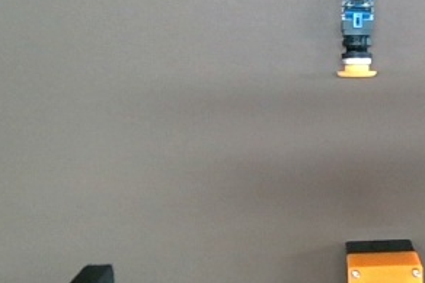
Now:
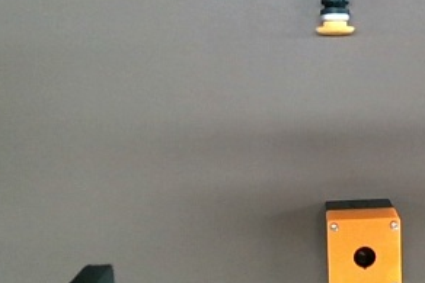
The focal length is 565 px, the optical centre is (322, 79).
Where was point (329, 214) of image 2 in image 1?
[350, 258]
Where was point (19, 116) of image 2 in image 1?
[38, 157]
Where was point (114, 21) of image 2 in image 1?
[132, 62]
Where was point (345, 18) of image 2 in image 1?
[367, 62]
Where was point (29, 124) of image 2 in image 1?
[49, 164]
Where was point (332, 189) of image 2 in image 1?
[353, 230]
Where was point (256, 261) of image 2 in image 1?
out of view
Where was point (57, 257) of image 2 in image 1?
out of view
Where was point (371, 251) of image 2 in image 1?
out of view
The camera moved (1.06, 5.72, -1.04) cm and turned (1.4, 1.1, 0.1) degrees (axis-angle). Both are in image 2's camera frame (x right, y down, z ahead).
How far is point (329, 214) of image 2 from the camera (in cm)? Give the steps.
In image 1: (350, 258)
Lens distortion: small
Without the rotation = (350, 258) rotated by (-1.4, -1.1, -0.1) degrees = (340, 273)
Shift in y = 273 - 214 = 59 px
Pixels from centre = 273 - 79 = 194 px
Depth = (focal length × move down - pixels from centre × move ahead) / shift = (565 × 5.72 - 194 × (-1.04)) / 59 = (3231.8 - (-201.76)) / 59 = 3433.56 / 59 = 58.2 cm
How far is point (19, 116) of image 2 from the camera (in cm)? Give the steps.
In image 1: (38, 157)
Lens distortion: small
Without the rotation = (38, 157) rotated by (-1.4, -1.1, -0.1) degrees = (23, 172)
Shift in y = 172 - 116 = 56 px
Pixels from centre = 172 - 79 = 93 px
Depth = (focal length × move down - pixels from centre × move ahead) / shift = (565 × 5.72 - 93 × (-1.04)) / 56 = (3231.8 - (-96.72)) / 56 = 3328.52 / 56 = 59.4 cm
